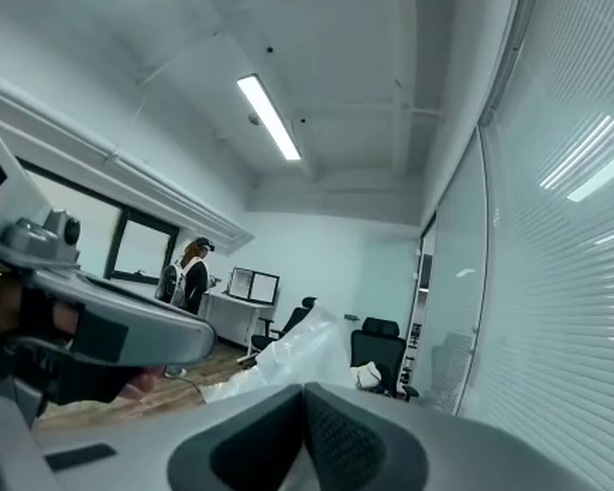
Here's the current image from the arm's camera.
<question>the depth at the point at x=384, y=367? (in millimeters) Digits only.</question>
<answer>1621</answer>
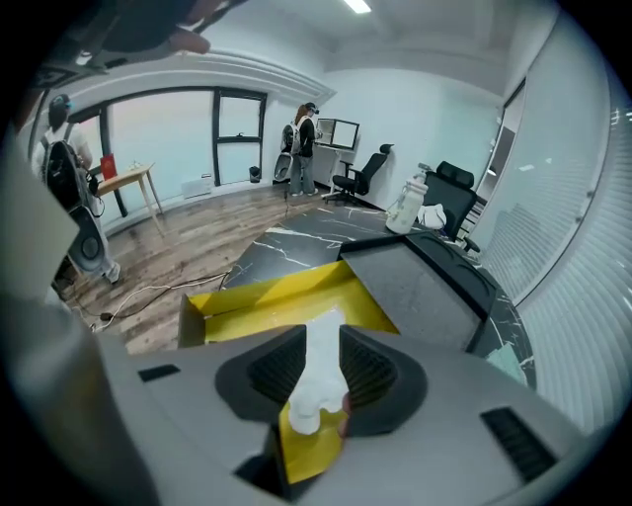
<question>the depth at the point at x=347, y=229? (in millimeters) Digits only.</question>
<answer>403</answer>
